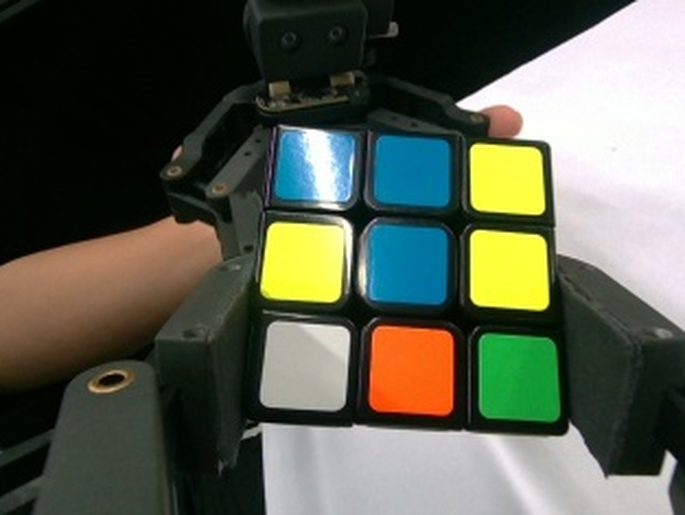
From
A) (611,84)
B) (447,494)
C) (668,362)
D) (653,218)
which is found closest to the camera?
(668,362)

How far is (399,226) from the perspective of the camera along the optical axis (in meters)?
0.086

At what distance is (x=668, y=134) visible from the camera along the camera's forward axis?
275 mm

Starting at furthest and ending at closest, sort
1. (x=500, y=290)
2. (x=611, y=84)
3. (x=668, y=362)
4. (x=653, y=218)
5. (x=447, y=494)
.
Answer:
(x=611, y=84), (x=653, y=218), (x=447, y=494), (x=500, y=290), (x=668, y=362)

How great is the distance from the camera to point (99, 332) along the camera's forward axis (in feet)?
1.099

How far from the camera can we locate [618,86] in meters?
0.358

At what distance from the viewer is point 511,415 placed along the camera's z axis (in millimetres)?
77

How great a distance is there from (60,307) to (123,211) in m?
0.971

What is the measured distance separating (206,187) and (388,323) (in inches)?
4.06

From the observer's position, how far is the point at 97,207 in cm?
121.1

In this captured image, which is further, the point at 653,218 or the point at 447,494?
the point at 653,218

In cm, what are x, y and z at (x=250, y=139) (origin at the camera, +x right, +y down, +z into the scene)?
(-3.6, -4.7, 18.9)

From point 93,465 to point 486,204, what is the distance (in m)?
0.071

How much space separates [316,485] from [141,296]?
0.643 ft

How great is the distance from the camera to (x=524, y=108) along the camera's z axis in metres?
0.413

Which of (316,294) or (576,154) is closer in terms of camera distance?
(316,294)

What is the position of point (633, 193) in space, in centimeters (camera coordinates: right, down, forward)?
(15.5, -3.4, 24.6)

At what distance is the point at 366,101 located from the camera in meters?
0.200

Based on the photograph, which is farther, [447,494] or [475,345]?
[447,494]

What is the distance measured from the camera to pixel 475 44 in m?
1.032

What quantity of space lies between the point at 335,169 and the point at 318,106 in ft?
0.394

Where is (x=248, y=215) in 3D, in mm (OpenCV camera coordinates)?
(-28, -13, 144)

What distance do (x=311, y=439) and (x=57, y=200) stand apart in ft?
3.981
